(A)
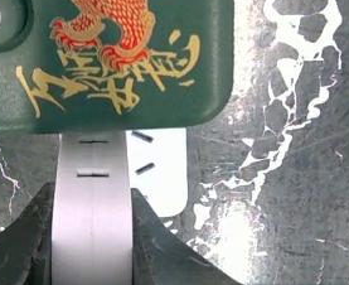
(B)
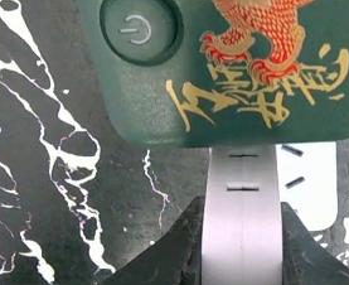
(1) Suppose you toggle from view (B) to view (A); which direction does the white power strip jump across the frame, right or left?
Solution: left
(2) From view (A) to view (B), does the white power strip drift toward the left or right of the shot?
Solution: right
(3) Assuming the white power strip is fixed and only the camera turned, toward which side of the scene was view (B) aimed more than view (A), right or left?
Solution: left
